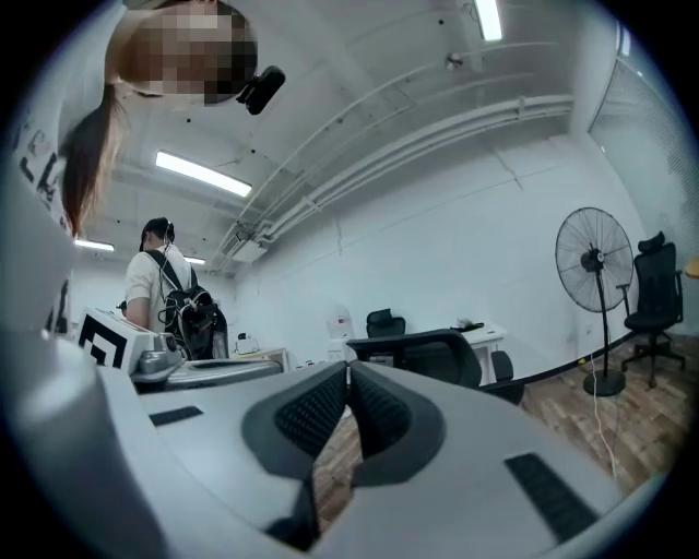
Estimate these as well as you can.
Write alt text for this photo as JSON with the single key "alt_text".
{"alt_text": "Fisheye view of a white-walled office with ceiling lights, a wooden floor, furniture and two people, seen past a pale gripper."}
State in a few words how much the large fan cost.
Can't tell from the photo.
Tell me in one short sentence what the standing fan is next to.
The standing fan is next to a black office chair.
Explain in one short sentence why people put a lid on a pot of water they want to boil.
A lid traps heat and steam, so the water boils sooner.
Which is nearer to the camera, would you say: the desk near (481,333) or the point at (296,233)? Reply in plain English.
Of the desk near (481,333) and the point at (296,233), the shallower in depth is the desk near (481,333).
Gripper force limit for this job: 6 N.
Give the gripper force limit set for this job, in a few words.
6 N
